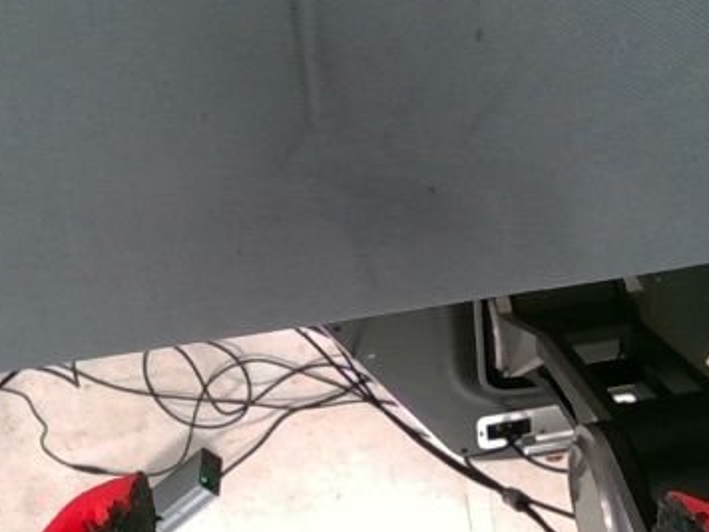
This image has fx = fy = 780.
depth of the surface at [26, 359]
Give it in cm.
Approx. 25.7 centimetres
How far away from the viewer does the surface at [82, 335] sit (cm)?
Approx. 25.3 centimetres
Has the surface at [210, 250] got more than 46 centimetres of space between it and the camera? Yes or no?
No
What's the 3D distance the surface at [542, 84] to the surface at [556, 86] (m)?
Approx. 0.004 metres
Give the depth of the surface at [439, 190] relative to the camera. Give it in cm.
Approx. 23.9 centimetres
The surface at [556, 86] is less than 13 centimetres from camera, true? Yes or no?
No
